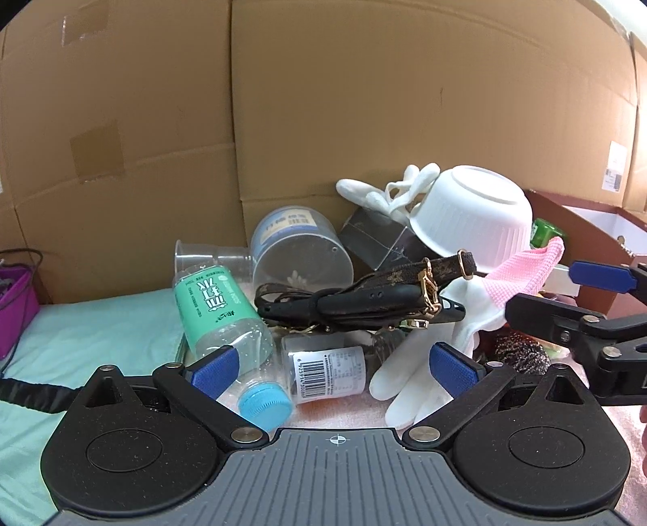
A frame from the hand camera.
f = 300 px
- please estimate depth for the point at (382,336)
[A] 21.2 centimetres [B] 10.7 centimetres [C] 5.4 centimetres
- [A]
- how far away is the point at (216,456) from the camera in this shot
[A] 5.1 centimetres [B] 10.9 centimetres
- [A]
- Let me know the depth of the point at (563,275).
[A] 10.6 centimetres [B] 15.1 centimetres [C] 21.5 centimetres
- [C]
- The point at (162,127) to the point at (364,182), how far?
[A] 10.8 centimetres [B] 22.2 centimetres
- [B]
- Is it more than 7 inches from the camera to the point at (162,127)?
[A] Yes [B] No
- [A]
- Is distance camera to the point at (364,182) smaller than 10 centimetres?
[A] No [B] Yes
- [A]
